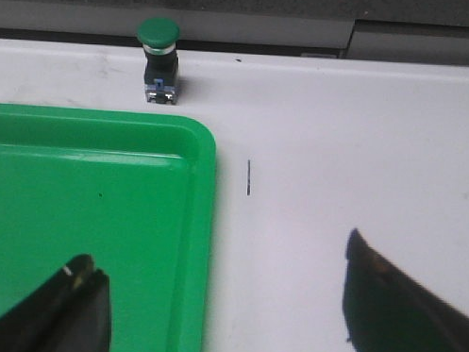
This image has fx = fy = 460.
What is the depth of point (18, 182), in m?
0.39
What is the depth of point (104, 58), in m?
0.50
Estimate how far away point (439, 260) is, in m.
0.36
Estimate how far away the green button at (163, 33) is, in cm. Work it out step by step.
Real span ≈ 3.6 cm
Endpoints: (137, 33), (178, 33)
Span in pixels = 178 − 137 = 41 px
Depth = focal length × real span ÷ span in pixels = 460 × 3.6 ÷ 41 = 40.4 cm
